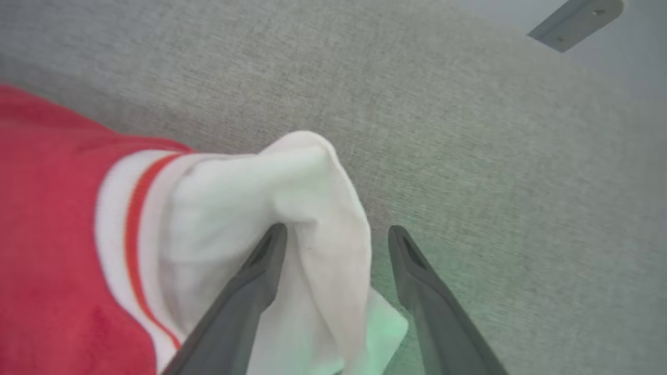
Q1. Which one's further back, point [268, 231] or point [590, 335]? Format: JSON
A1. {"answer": "point [590, 335]"}

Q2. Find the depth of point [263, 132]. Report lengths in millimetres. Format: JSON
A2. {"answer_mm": 116}

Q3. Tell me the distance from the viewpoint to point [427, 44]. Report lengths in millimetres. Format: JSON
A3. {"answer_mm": 129}

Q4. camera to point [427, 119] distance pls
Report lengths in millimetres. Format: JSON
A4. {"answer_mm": 126}

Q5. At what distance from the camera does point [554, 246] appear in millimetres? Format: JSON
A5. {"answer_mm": 128}

